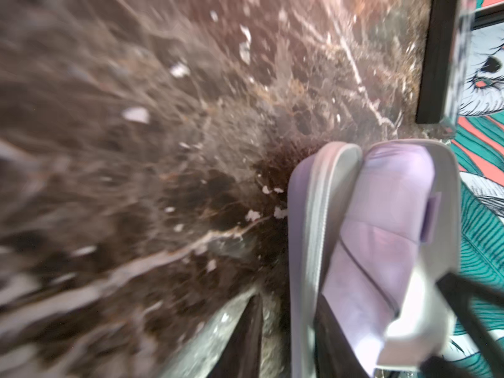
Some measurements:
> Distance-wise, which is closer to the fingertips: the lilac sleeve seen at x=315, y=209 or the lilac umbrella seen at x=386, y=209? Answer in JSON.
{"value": "lilac sleeve"}
